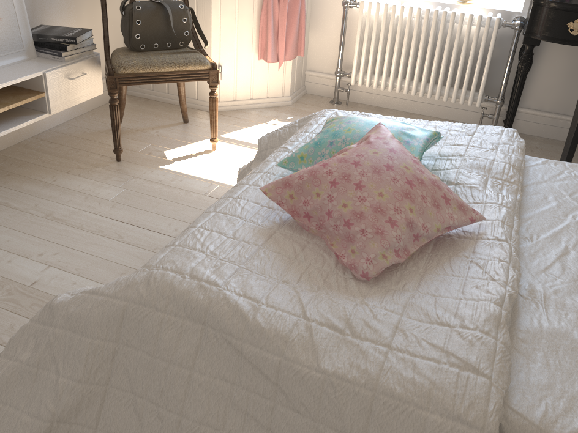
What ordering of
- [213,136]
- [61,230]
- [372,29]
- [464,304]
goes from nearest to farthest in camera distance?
[464,304] → [61,230] → [213,136] → [372,29]

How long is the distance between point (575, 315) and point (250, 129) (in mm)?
2200

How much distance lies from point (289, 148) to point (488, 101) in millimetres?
2074

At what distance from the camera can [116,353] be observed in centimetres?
105

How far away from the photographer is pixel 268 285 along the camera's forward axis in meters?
1.04

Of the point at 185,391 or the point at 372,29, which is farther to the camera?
the point at 372,29

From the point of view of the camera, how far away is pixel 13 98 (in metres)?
2.24

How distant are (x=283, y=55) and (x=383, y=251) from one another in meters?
2.32

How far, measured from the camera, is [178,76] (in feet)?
8.12

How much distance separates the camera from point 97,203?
2.23 metres

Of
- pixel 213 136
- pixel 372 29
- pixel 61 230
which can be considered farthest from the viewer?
pixel 372 29

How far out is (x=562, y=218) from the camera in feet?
4.59

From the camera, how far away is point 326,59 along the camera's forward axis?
3.47 metres

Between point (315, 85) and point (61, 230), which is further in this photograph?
point (315, 85)

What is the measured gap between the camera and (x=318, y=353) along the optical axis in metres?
0.92

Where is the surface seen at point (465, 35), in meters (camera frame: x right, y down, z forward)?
(0.99, -1.01, 2.94)

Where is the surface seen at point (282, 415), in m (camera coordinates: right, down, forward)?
(-0.01, 0.33, 0.94)

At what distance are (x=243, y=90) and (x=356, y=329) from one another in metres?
2.51

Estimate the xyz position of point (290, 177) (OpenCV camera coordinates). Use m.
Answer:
(0.00, -0.09, 1.24)

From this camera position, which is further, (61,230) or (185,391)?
(61,230)

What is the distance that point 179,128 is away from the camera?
9.68 ft

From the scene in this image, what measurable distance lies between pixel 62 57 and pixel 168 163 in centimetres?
67

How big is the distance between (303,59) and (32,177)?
1846mm
